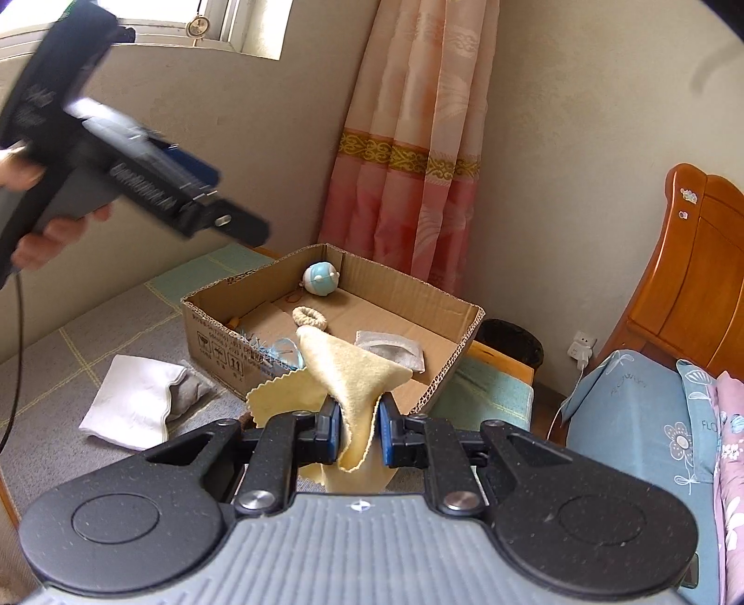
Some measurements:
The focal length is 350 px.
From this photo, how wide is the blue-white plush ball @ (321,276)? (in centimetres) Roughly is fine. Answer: It measures about 5 centimetres.
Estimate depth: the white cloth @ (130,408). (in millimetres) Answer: It's 272 millimetres away.
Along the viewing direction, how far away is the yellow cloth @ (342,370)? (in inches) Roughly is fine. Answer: Its depth is about 5 inches.
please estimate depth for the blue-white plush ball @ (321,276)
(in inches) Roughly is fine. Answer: Estimated at 18 inches.
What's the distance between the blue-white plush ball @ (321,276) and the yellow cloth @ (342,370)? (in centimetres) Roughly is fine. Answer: approx 35 centimetres
